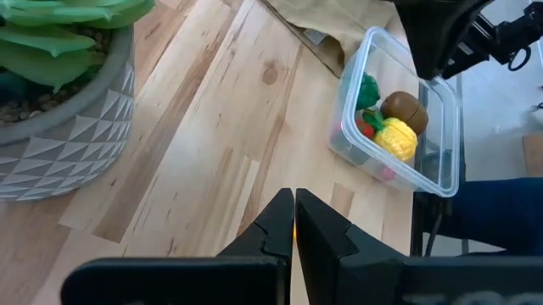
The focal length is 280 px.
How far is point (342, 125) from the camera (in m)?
0.278
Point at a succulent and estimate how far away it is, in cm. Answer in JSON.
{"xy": [47, 54], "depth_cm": 9.1}
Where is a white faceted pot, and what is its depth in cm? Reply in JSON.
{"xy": [61, 146], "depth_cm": 12.3}
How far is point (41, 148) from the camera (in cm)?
11.4
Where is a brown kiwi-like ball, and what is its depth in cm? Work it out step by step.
Position in the image: (400, 106)
Endpoints: (385, 100), (428, 122)
Size in pixels = sqrt((428 - 385)^2 + (122 - 100)^2) = 48 px
True size ≈ 6.3 cm
Distance = focal length * true size / size in pixels = 280 * 6.3 / 48 = 36.8 cm
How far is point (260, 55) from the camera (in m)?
0.327
